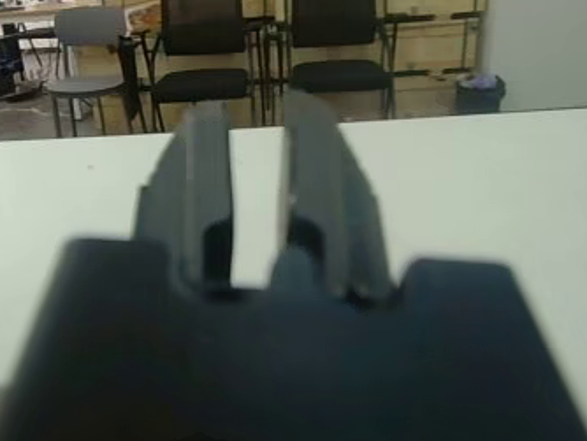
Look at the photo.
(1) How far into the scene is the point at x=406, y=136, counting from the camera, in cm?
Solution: Somewhere near 59.4 cm.
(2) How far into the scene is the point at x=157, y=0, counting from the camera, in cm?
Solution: Somewhere near 267.6 cm.
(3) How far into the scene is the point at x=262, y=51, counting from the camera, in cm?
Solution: Somewhere near 265.7 cm.
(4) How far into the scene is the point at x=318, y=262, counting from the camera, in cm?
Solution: Somewhere near 7.3 cm.
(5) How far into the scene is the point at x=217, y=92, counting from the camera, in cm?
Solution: Somewhere near 222.4 cm.
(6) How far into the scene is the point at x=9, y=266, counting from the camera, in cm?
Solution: Somewhere near 36.9 cm.
